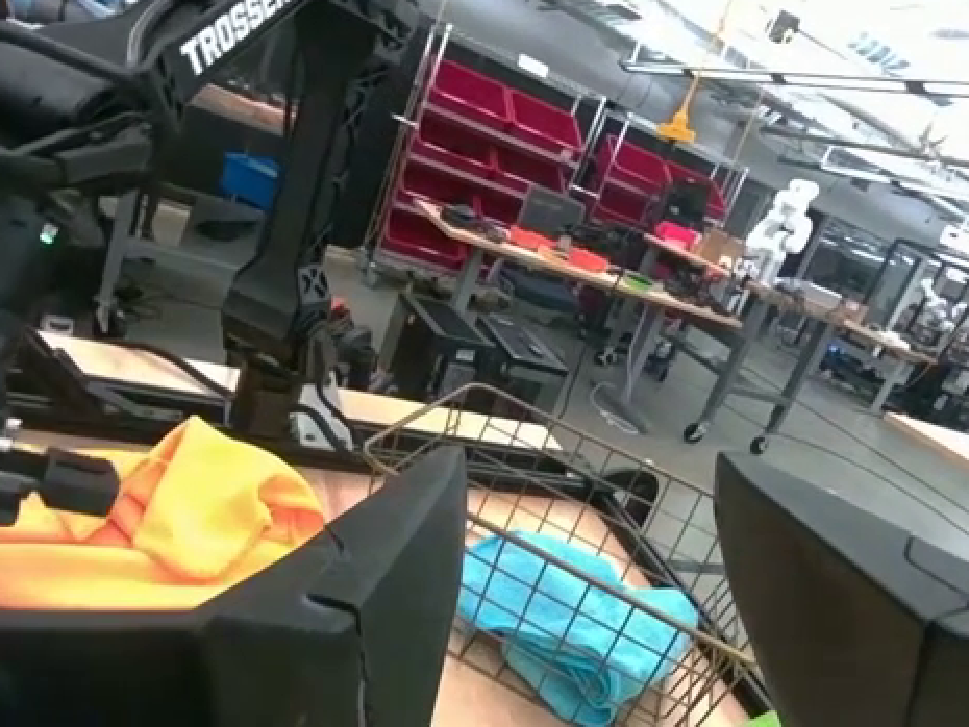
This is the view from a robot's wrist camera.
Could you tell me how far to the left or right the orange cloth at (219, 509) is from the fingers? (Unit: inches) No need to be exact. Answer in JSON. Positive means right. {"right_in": -9}
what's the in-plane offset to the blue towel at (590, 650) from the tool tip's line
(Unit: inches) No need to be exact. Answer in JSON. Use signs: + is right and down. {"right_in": 1, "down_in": 12}
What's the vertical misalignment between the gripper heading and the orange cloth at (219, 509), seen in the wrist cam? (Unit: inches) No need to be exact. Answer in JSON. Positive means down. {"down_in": 8}
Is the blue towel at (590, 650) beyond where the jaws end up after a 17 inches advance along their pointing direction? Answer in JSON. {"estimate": false}
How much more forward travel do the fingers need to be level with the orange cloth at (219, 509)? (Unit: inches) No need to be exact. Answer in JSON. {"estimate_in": 12}
